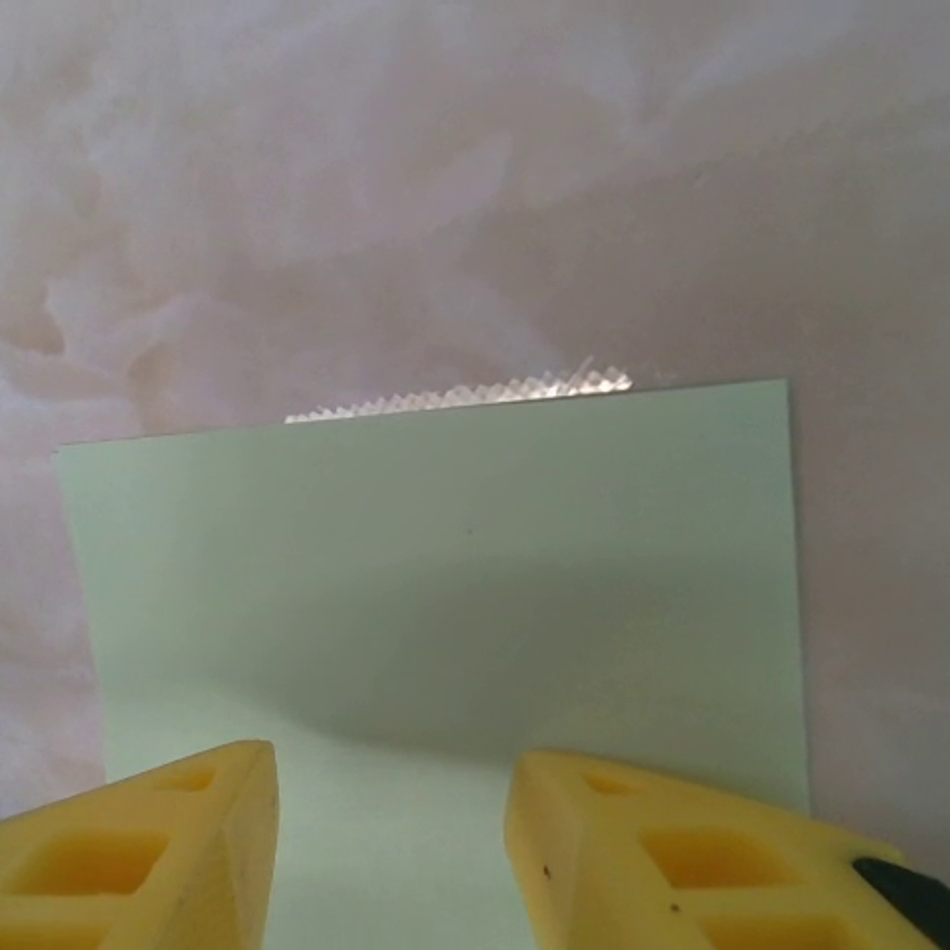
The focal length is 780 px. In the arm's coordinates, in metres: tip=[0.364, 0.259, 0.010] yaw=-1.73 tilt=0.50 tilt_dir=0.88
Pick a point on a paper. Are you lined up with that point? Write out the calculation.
Paper: at (412, 598)
Going straight down, the gripper lands at: (419, 762)
Gap right in the image ≈ 0.000 m
Gap up in the image ≈ 0.021 m
Image right, in the arm's axes = (cos(yaw), sin(yaw)) = (cos(-1.73), sin(-1.73)) = (-0.159, -0.987)
Image up, in the arm's axes = (-sin(yaw), cos(yaw)) = (0.987, -0.159)
Move = gap right × image right + gap up × image up = 0.000 × (-0.159, -0.987) + 0.021 × (0.987, -0.159) = (0.021, -0.003) m
Target = tip + move = (0.364, 0.259) + (0.021, -0.003) = (0.385, 0.256) m
Length of the move = √(0.021² + (-0.003)²) = 0.021 m
Lined up (within 0.02 m)? 0.021 ≥ 0.02, so no
